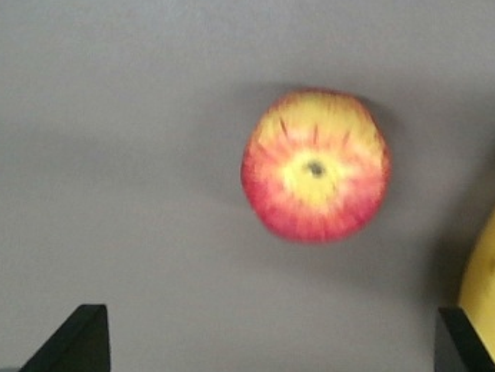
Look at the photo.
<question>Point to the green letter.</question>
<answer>not in this picture</answer>
